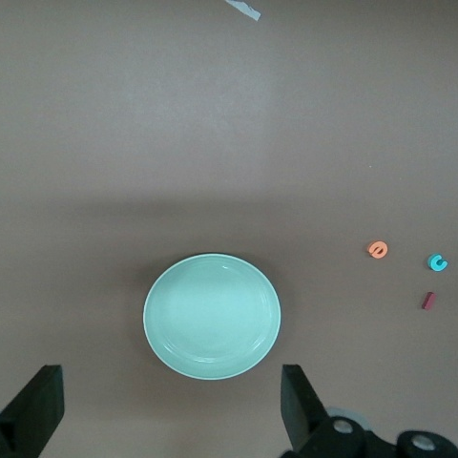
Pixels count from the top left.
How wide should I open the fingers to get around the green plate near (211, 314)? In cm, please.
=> 19.7 cm
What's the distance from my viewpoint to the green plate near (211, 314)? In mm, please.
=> 551 mm
